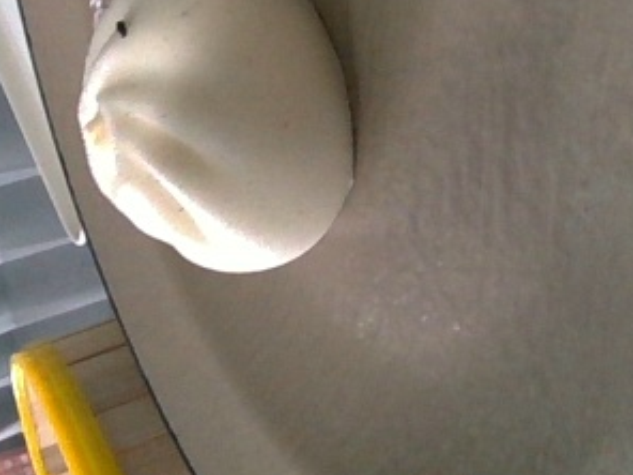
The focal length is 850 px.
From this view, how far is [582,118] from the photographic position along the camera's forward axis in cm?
9.4

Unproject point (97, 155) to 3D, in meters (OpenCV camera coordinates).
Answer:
(-0.038, -0.014, 0.142)

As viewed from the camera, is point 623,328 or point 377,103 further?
point 377,103

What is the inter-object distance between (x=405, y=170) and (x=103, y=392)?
211mm

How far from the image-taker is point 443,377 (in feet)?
0.45

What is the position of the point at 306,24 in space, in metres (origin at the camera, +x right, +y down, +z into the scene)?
(-0.002, -0.034, 0.134)

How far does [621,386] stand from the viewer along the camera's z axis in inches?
3.69

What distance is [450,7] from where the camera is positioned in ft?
0.37

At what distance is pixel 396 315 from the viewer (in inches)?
5.71

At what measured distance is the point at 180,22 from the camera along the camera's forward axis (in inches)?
5.05

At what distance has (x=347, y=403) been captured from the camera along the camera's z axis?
161 mm

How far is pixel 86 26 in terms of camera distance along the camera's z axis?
0.21 meters

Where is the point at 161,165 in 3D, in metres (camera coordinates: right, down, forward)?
(-0.024, -0.011, 0.132)

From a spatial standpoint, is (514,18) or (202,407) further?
(202,407)

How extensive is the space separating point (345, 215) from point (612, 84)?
0.07 metres

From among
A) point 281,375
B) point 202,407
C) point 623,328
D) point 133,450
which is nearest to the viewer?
point 623,328

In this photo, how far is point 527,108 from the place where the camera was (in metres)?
0.10

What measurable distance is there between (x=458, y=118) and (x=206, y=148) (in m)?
0.04

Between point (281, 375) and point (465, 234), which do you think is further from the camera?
point (281, 375)

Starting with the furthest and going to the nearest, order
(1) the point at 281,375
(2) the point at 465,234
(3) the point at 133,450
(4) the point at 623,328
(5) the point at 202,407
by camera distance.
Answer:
(3) the point at 133,450 → (5) the point at 202,407 → (1) the point at 281,375 → (2) the point at 465,234 → (4) the point at 623,328

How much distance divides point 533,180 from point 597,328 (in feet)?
0.06

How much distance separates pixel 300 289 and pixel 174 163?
2.04 inches

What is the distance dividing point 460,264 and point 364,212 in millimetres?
26
